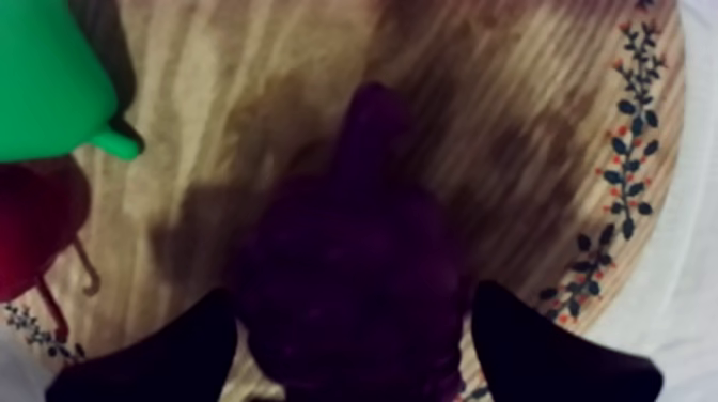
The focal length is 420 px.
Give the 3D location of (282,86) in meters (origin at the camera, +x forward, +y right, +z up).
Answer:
(0.115, -0.026, 0.033)

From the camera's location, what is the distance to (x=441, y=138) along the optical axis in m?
0.12

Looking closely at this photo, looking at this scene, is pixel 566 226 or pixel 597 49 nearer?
pixel 597 49

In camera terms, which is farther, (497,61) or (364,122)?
(497,61)

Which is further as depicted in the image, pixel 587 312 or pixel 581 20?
pixel 587 312

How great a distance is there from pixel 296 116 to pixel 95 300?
0.11 metres

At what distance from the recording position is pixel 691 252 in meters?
0.15

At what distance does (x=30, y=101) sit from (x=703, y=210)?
240 mm

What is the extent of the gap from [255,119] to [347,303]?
6.2 cm

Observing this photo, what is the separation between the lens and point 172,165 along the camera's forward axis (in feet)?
0.40

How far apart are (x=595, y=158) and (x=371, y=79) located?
0.252 ft

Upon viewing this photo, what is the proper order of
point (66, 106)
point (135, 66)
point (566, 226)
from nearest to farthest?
point (66, 106) < point (135, 66) < point (566, 226)

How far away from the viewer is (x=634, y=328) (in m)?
0.16

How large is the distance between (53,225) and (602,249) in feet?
0.61

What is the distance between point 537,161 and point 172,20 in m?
0.12

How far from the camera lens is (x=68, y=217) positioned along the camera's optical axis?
0.12m

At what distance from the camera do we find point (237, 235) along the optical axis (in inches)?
5.15

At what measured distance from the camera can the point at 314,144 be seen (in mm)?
122

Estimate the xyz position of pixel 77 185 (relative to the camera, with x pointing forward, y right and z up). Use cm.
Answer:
(12.0, -10.3, 0.6)

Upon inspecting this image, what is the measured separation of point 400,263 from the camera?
8.8cm

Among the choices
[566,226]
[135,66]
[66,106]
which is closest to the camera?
[66,106]

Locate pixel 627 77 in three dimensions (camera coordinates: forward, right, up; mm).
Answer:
(111, 83, 40)

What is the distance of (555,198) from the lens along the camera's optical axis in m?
0.13
